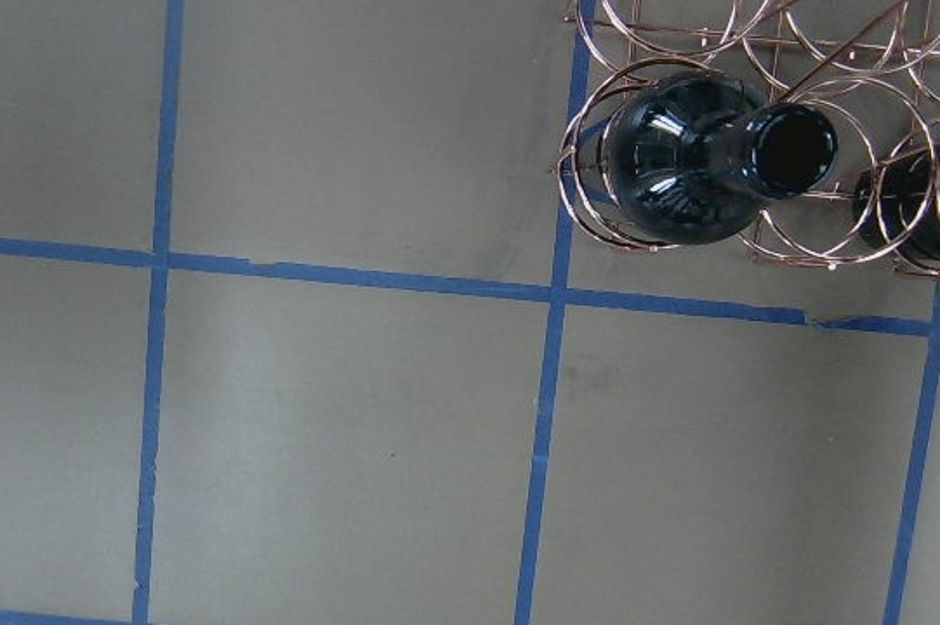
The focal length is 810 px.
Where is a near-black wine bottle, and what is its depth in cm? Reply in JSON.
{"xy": [695, 146], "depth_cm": 29.5}
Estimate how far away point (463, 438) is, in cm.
50.7
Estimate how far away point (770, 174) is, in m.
0.241
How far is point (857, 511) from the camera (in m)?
0.515
